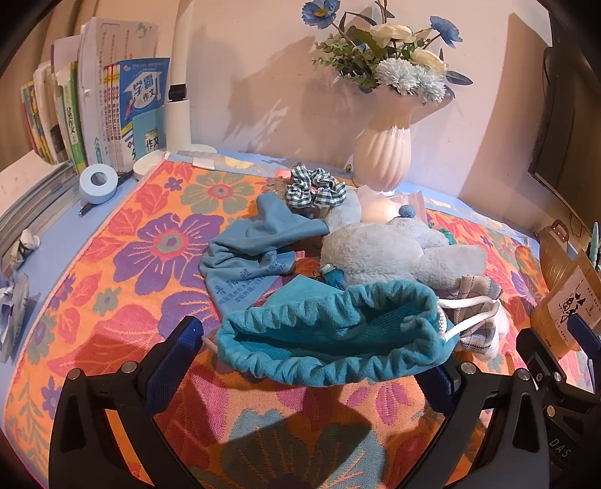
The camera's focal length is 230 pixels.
- Can you tell how far the surface at (292, 158) is from the camera? Tell me briefly.
- 42.2 centimeters from the camera.
- Can you tell how far the surface at (346, 416) is from the camera? Tell me briefly.
- 10.9 centimeters from the camera.
- Can you tell how far the surface at (296, 406) is from the camera? Tell me briefly.
- 11.2 centimeters from the camera.
- Can you tell how far the surface at (159, 179) is from the camera? Tell me briefly.
- 26.0 centimeters from the camera.
- Can you tell how far the surface at (184, 104) is from the camera? Tell me briefly.
- 29.9 centimeters from the camera.
- Can you tell how far the surface at (370, 407) is from the camera? Tell me briefly.
- 11.4 centimeters from the camera.
- what is distance of the surface at (226, 252) to the camera
Tell me briefly.
- About 18.0 centimeters.
- In three-dimensional space, how far apart are the surface at (159, 179) and the surface at (184, 104)? Tell me briefly.
- approx 16.0 centimeters
